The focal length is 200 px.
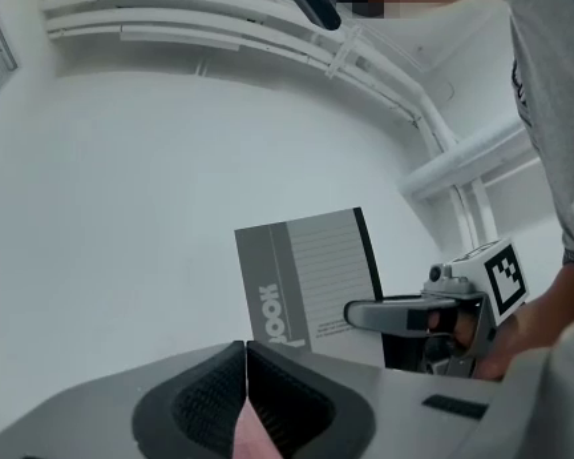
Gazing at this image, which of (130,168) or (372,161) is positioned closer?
(130,168)

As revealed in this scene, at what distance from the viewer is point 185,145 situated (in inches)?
35.62

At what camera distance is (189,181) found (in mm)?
852

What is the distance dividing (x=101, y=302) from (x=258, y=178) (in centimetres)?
91.3

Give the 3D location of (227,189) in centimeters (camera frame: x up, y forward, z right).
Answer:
(19.6, 92.9, -27.9)

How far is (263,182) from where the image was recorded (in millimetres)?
1032

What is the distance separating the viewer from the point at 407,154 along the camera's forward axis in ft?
6.099

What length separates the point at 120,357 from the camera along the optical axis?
1.580 feet

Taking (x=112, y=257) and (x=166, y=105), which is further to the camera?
(x=166, y=105)

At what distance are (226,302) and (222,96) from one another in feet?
4.065

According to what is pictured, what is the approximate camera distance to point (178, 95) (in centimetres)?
100.1

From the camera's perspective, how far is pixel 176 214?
77.5 centimetres

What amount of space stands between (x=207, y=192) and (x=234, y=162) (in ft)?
0.753

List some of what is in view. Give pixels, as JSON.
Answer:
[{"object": "thin grey notebook", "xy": [307, 280]}]

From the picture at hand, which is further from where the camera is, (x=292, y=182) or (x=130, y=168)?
(x=292, y=182)

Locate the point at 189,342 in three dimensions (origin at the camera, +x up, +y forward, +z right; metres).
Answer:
(-0.437, 0.635, -0.359)

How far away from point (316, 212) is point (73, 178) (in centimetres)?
125.2

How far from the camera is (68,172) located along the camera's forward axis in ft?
1.914
